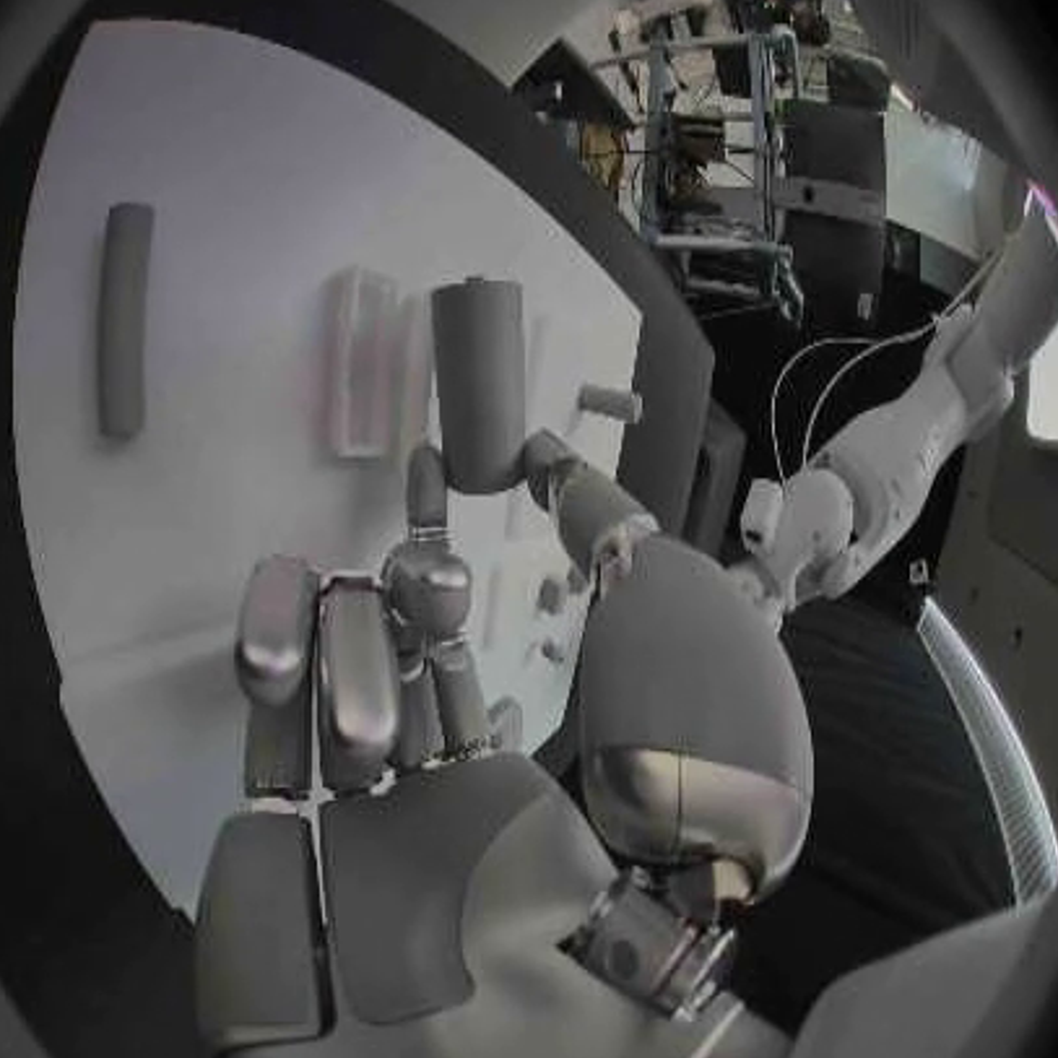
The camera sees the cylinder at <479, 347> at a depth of 10.8 centimetres.
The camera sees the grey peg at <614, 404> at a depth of 21.3 centimetres.
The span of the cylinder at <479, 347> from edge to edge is 3.1 centimetres.
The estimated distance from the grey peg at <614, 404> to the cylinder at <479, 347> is 13.6 centimetres.
